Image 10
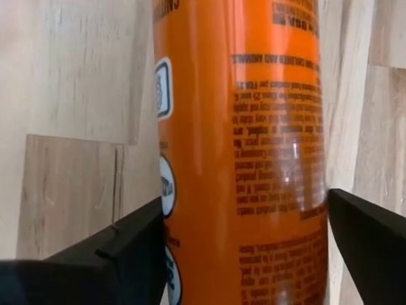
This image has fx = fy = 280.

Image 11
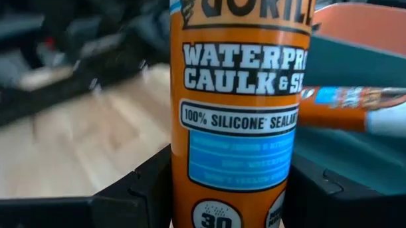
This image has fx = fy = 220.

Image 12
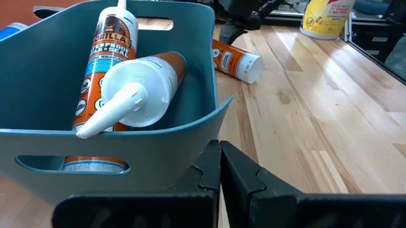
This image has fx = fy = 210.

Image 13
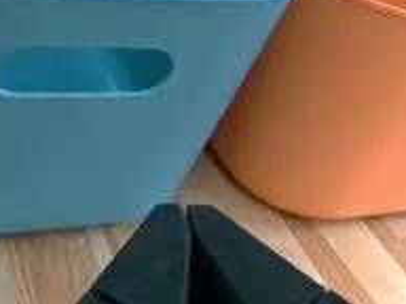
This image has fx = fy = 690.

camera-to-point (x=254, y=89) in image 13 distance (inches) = 11.9
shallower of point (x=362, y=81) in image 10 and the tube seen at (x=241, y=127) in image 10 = tube seen at (x=241, y=127) in image 10
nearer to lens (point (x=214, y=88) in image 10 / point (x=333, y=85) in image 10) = point (x=214, y=88) in image 10
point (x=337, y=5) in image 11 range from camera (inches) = 15.9
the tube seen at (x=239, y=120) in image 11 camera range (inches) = 2.4
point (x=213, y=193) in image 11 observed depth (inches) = 2.6
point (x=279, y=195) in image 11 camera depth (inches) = 2.8
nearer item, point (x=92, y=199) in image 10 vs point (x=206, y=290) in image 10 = point (x=206, y=290) in image 10
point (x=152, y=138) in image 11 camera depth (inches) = 13.5
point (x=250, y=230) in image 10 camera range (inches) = 2.8
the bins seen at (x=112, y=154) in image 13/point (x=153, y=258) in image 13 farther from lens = bins seen at (x=112, y=154) in image 13
